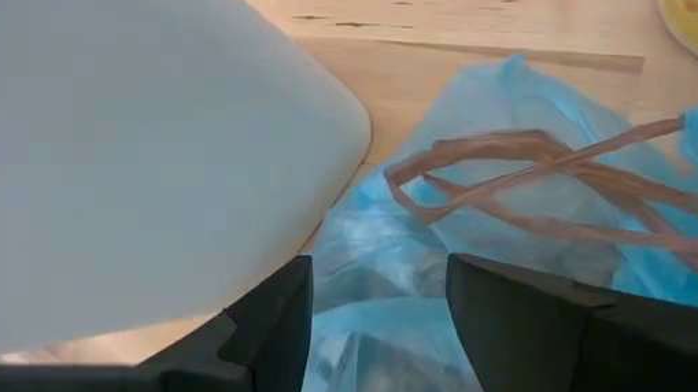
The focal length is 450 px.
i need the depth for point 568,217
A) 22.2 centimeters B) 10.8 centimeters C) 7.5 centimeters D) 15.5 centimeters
A)
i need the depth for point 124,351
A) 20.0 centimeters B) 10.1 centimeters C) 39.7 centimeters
C)
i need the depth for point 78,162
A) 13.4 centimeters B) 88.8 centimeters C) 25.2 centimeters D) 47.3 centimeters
A)
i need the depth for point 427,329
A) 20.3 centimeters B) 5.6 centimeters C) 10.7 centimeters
A)
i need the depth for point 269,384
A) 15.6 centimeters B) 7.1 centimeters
B)
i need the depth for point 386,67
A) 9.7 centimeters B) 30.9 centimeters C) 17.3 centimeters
B)
